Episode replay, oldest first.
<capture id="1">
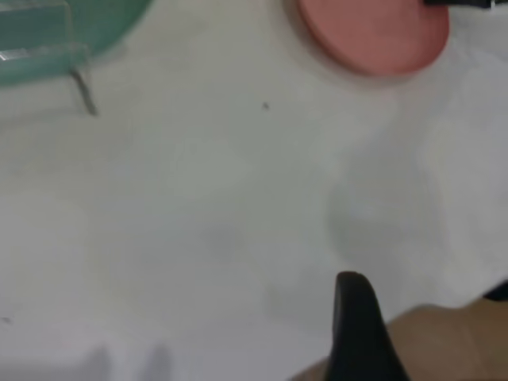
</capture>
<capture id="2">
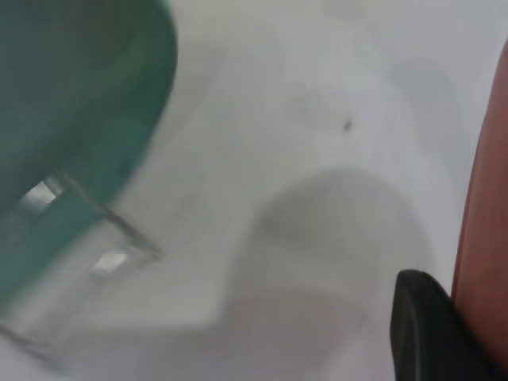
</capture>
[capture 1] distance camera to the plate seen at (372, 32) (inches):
16.7
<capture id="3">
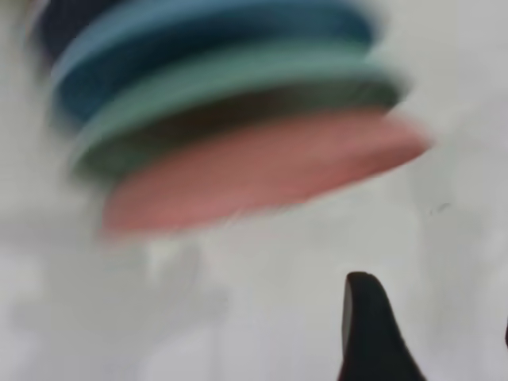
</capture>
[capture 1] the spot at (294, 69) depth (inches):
15.4
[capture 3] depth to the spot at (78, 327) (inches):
10.4
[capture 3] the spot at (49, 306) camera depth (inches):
10.4
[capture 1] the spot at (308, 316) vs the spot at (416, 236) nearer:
spot at (308, 316)
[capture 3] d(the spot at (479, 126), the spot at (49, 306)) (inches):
11.7
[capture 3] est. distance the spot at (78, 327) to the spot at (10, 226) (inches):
2.6
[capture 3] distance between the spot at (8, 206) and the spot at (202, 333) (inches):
5.0
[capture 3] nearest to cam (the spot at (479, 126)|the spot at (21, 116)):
spot at (21, 116)
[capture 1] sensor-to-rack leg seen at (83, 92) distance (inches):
12.9
